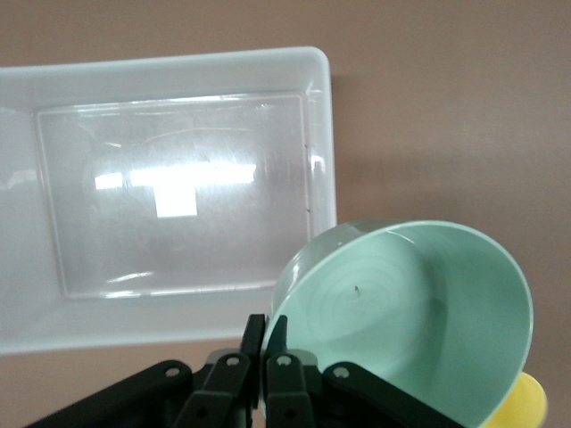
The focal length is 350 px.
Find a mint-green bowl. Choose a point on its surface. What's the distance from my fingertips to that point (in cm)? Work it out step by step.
Where the fingertips would meet: at (266, 348), depth ≈ 16.4 cm
Mint-green bowl: at (421, 302), depth ≈ 19.7 cm
Forward = object depth − fingertip depth = 19.7 − 16.4 = 3.3 cm
Right of the fingertips ≈ 8.7 cm
Down from the fingertips ≈ -1.4 cm
Total distance = √(forward² + right² + down²) = √(3.3² + 8.7² + (-1.4)²) = 9.4 cm
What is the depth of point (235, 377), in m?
0.11
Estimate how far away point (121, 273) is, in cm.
40.0
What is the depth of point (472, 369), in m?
0.17
